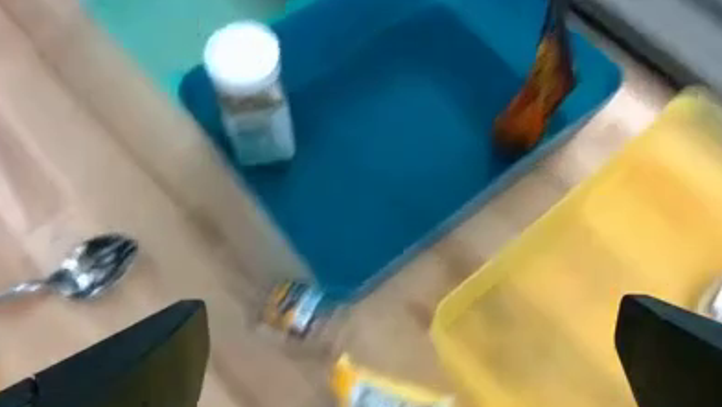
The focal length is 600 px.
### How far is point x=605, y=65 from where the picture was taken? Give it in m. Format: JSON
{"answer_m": 0.411}

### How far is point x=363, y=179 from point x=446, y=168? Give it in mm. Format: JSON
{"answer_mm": 63}

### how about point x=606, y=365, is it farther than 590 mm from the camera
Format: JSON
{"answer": false}

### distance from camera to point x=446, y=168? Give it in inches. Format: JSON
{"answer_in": 17.8}

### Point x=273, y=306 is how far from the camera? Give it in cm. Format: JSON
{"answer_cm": 39.5}

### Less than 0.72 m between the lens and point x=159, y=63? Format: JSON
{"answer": true}

